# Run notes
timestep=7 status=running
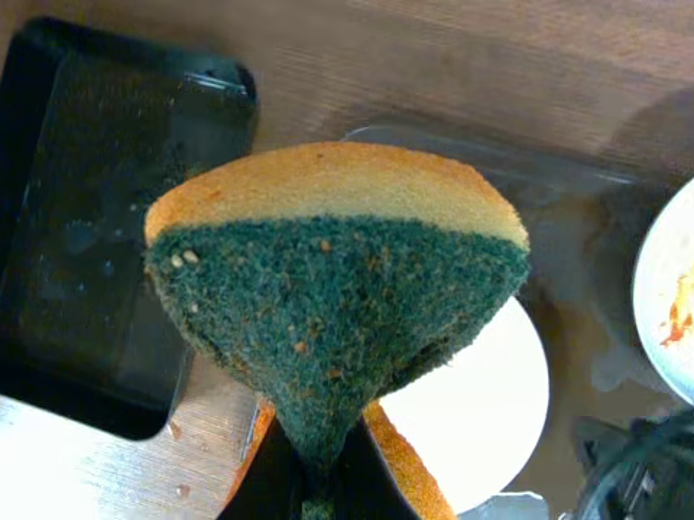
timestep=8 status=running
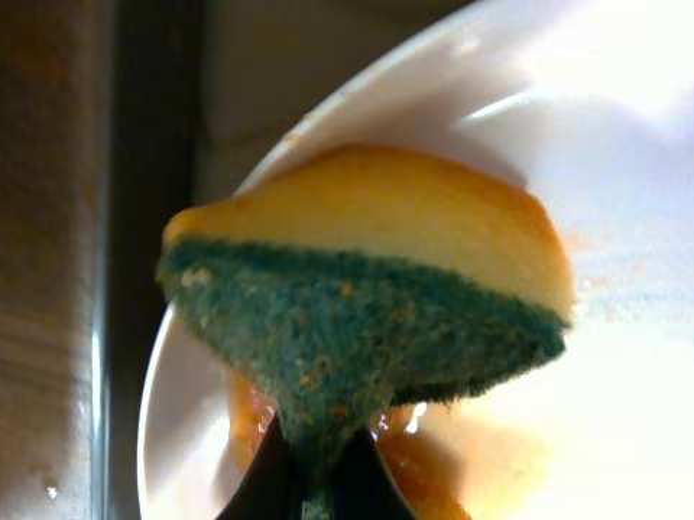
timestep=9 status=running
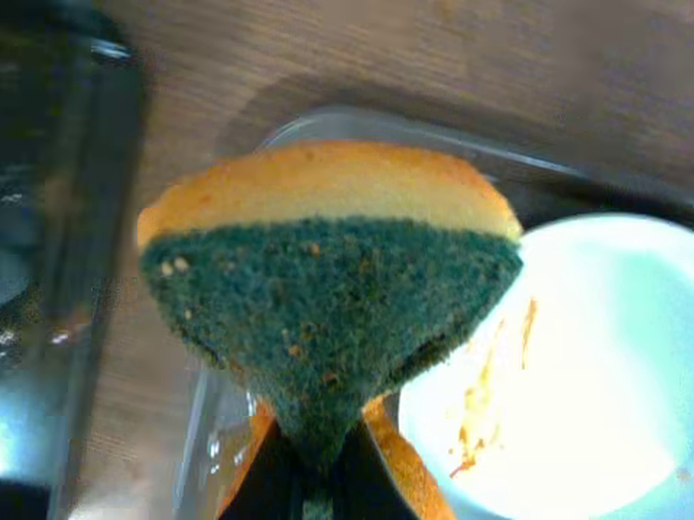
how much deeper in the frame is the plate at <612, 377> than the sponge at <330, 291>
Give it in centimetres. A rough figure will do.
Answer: 18
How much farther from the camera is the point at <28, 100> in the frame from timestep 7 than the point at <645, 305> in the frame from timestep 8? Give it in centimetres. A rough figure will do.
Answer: 26
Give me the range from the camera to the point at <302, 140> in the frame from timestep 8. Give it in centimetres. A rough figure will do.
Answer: 8
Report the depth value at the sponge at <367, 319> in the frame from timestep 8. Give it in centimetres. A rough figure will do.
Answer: 7
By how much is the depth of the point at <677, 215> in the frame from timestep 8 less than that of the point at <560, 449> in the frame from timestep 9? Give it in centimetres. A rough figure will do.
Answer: 18
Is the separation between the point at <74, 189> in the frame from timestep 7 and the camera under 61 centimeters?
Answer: Yep
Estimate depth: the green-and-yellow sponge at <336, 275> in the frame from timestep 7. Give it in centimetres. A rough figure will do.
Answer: 7
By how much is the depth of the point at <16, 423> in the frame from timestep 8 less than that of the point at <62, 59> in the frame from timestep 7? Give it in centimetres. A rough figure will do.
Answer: 24
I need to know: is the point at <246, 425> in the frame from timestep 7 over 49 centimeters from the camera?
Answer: Nope
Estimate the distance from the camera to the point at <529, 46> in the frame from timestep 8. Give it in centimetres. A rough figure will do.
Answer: 7
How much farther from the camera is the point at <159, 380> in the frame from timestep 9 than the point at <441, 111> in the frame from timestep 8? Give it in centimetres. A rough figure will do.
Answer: 16
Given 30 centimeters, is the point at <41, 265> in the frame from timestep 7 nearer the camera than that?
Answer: Nope
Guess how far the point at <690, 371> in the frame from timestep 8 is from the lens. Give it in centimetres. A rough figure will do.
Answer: 8
